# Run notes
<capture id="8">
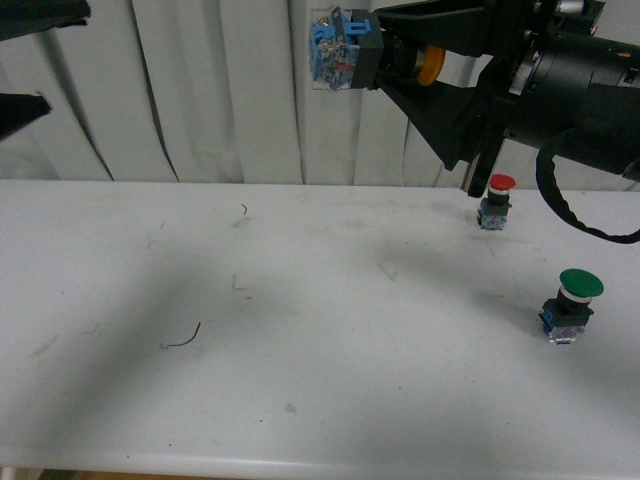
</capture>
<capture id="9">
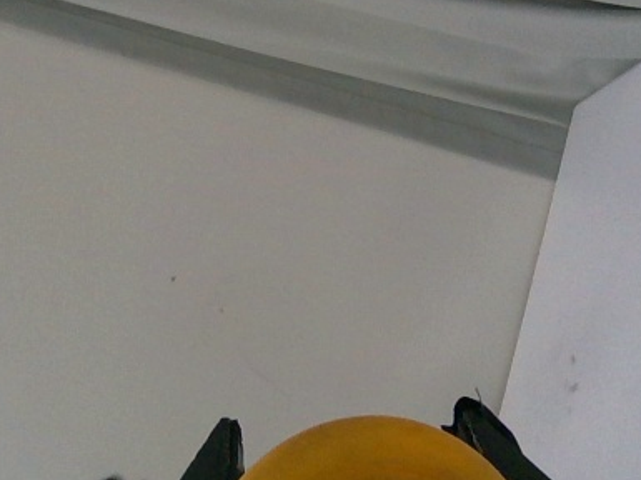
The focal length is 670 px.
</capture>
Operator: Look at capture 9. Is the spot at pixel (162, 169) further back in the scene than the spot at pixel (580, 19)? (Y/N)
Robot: Y
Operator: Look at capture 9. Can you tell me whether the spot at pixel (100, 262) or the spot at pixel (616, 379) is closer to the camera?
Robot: The spot at pixel (616, 379) is in front.
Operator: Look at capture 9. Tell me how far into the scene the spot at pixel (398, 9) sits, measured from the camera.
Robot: The depth is 643 mm.
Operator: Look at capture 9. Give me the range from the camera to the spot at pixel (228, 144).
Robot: Its depth is about 829 mm.
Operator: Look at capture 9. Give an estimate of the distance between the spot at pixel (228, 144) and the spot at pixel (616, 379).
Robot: Best guess: 503 mm.
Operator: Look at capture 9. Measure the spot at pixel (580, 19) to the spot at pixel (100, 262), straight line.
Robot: roughly 588 mm
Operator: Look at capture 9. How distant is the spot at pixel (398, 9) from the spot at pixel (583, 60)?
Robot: The distance is about 220 mm.
